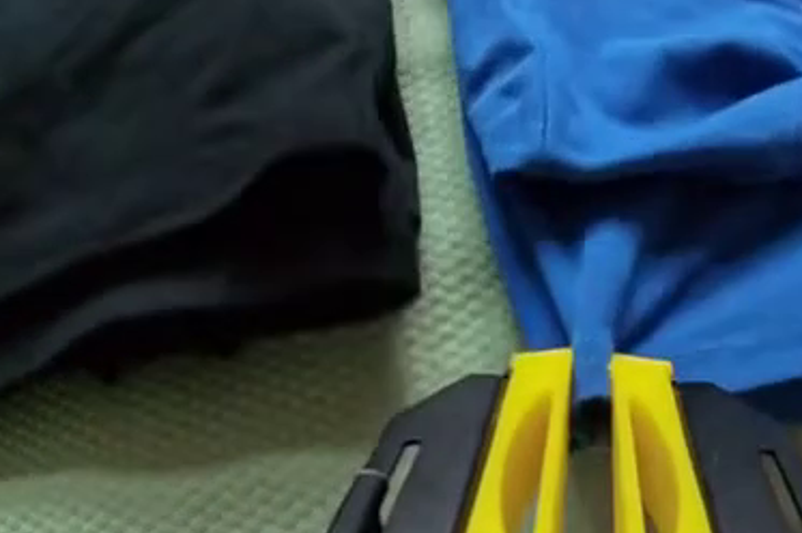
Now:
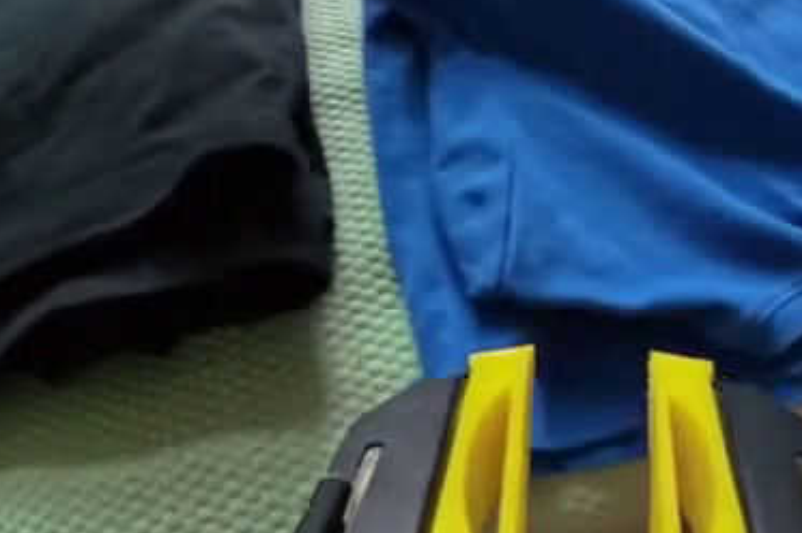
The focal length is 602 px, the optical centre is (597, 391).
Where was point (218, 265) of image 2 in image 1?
[292, 279]
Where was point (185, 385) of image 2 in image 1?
[253, 393]
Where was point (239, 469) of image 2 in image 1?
[311, 489]
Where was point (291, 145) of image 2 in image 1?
[377, 140]
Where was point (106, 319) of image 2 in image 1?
[167, 328]
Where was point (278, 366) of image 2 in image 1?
[353, 377]
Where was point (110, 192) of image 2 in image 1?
[169, 181]
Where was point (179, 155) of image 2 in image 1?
[247, 144]
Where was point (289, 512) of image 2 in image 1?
out of view
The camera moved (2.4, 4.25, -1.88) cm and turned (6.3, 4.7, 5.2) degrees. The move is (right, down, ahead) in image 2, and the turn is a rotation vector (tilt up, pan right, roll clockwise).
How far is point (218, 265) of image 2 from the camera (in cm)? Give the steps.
Same point in image 1: (292, 279)
Lens distortion: too large to triangulate
Estimated depth ≈ 21.1 cm
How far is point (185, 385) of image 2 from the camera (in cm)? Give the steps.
Same point in image 1: (253, 393)
Lens distortion: too large to triangulate
Estimated depth ≈ 23.9 cm
